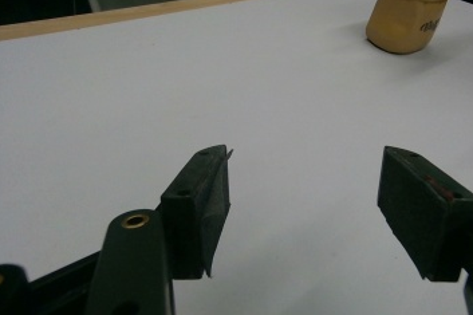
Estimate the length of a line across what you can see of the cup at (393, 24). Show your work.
True size ~ 8.0 cm
Endpoints: (367, 24), (438, 24)
Size in the image = 438 - 367 = 71 px
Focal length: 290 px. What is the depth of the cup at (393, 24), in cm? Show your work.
Distance from the camera = focal length * true size / size in the image = 290 * 8.0 / 71 = 32.7 cm
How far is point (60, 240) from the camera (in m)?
0.154
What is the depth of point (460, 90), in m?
0.303
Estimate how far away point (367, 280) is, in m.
0.154
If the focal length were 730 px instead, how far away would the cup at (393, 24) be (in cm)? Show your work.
Distance from the camera = focal length * true size / size in the image = 730 * 8.0 / 71 = 82.3 cm
